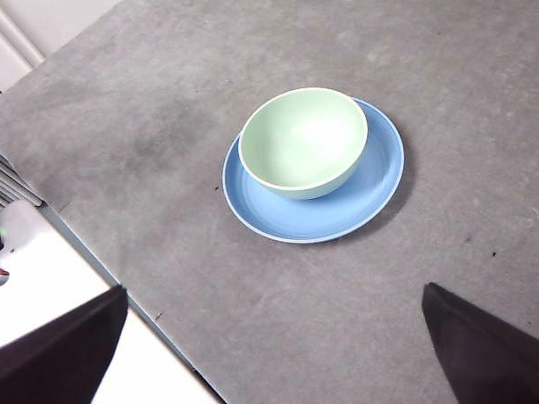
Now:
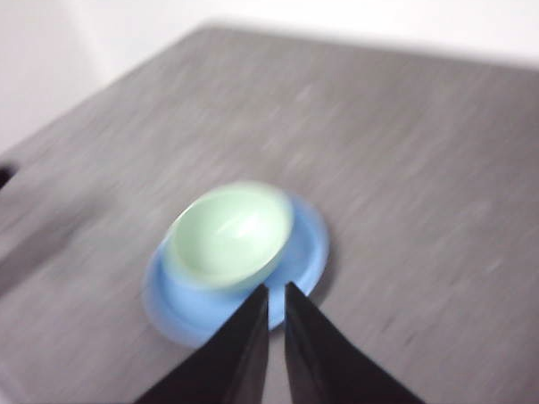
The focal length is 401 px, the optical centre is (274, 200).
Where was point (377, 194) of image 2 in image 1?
[467, 97]
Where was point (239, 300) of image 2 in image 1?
[312, 205]
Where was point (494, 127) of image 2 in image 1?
out of view
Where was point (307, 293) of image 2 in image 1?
[383, 203]
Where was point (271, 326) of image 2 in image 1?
[342, 233]
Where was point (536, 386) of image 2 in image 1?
out of view
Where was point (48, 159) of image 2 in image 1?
[111, 51]
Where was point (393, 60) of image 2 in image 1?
out of view
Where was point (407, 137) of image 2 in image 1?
[509, 29]
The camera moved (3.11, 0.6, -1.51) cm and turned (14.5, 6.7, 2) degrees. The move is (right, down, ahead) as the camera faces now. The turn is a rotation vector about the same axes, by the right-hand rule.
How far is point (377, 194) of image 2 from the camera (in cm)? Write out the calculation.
In image 1: (467, 97)
Lens distortion: small
Without the rotation = (467, 97) rotated by (-14.5, -6.7, -2) degrees = (405, 198)
Disparity in x = 405 - 377 = 28 px
Pixels from centre = 405 - 274 = 131 px
Depth = (focal length · move right - pixels from centre · move ahead) / disparity = (401 · 3.11 - 131 · (-1.51)) / 28 = (1247.11 - (-197.81)) / 28 = 1444.92 / 28 = 51.6 cm
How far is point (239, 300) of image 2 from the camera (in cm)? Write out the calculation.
In image 1: (312, 205)
Lens distortion: small
Without the rotation = (312, 205) rotated by (-14.5, -6.7, -2) degrees = (267, 308)
Disparity in x = 267 - 239 = 28 px
Pixels from centre = 267 - 274 = -7 px
Depth = (focal length · move right - pixels from centre · move ahead) / disparity = (401 · 3.11 - (-7) · (-1.51)) / 28 = (1247.11 - 10.57) / 28 = 1236.54 / 28 = 44.2 cm
